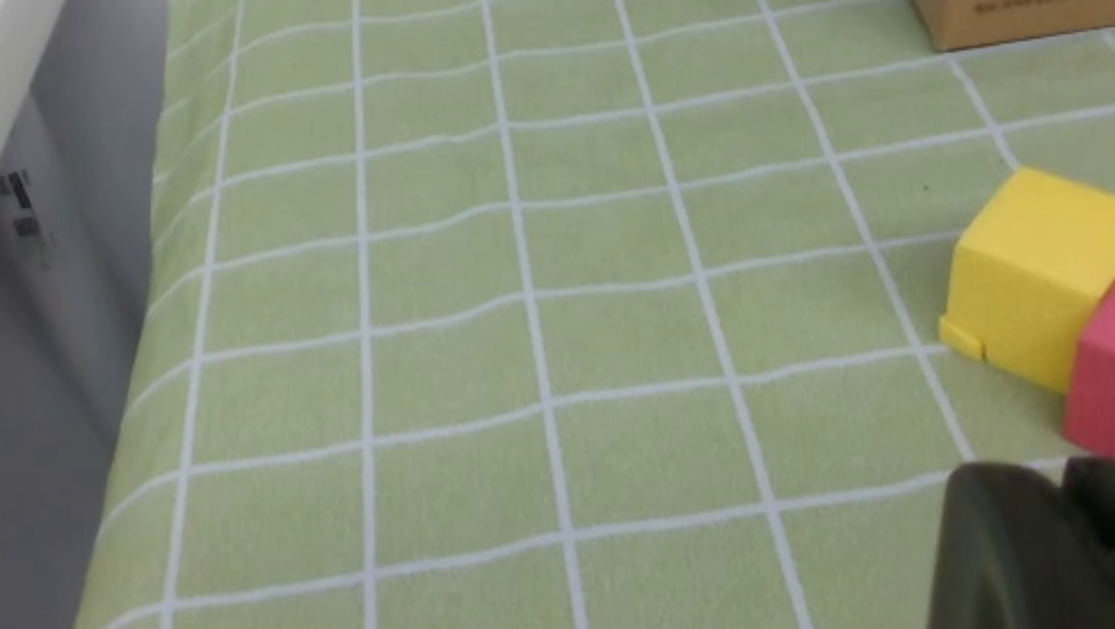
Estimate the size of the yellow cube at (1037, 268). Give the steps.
True size ≈ 4.8 cm
Edges: (987, 359), (1084, 186)
Apparent size = sqrt((1084 - 987)^2 + (359 - 186)^2) = 198 px
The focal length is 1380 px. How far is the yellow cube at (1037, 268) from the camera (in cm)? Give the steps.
Distance = focal length * true size / apparent size = 1380 * 4.8 / 198 = 33.5 cm
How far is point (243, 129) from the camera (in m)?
0.475
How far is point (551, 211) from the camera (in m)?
0.418
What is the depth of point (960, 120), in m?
0.422
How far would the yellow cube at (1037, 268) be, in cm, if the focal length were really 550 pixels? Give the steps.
Distance = focal length * true size / apparent size = 550 * 4.8 / 198 = 13.3 cm
